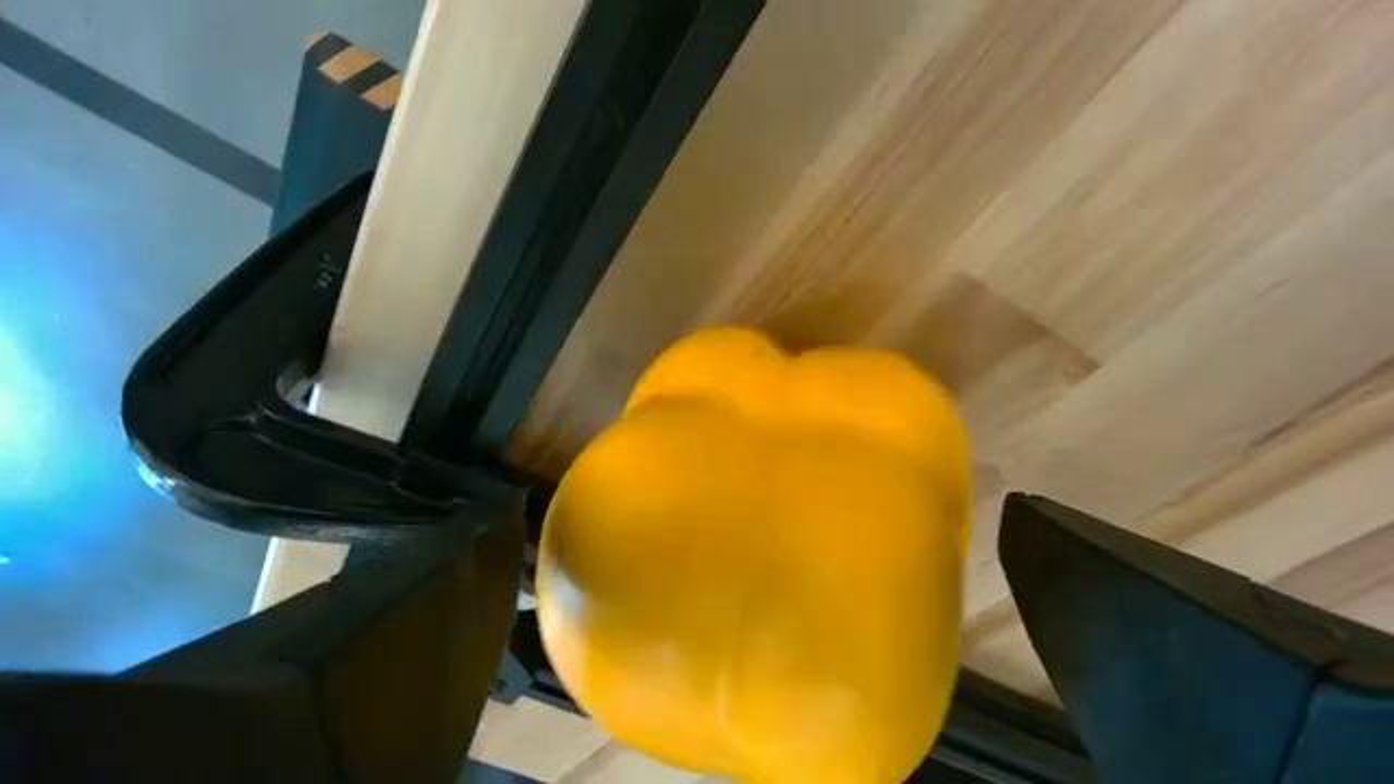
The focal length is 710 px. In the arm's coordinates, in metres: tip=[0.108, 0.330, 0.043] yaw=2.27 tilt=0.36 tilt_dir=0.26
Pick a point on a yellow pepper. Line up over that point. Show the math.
Yellow pepper: at (752, 556)
Where the gripper would land: (768, 521)
Error right in the image ≈ 0.000 m
Error up in the image ≈ 0.006 m, after correcting for the viewing angle (in raw pixels, the point is below the landing spot)
Image right, in the arm's axes = (cos(yaw), sin(yaw)) = (cos(2.27), sin(2.27)) = (-0.644, 0.765)
Image up, in the arm's axes = (-sin(yaw), cos(yaw)) = (-0.765, -0.644)
Move = error right × image right + error up × image up = 0.000 × (-0.644, 0.765) + 0.006 × (-0.765, -0.644) = (-0.005, -0.004) m
New position = tip + move = (0.108, 0.330) + (-0.005, -0.004) = (0.103, 0.326) m
Distance to move = √((-0.005)² + (-0.004)²) = 0.006 m
Lined up already (within 0.02 m)? 0.006 < 0.02, so yes
